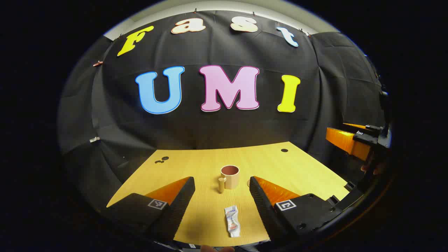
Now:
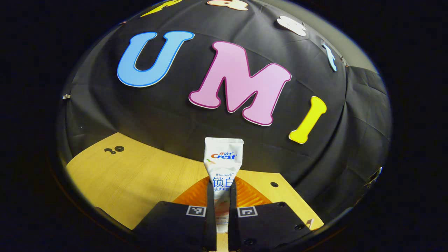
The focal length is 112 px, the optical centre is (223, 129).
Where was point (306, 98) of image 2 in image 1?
[278, 79]
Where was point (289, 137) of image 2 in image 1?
[279, 110]
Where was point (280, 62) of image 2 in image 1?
[247, 63]
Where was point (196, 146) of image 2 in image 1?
[217, 138]
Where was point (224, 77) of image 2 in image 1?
[216, 89]
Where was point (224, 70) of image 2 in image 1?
[214, 85]
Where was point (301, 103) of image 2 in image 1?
[276, 84]
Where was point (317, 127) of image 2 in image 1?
[299, 96]
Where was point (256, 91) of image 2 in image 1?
[239, 90]
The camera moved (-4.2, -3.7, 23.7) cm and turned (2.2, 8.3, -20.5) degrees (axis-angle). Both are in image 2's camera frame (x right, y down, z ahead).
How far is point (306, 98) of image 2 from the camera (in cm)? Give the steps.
Same point in image 1: (278, 79)
Lens distortion: too large to triangulate
Estimated depth ~ 41.9 cm
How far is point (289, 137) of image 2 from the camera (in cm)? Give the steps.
Same point in image 1: (279, 110)
Lens distortion: too large to triangulate
Estimated depth ~ 49.4 cm
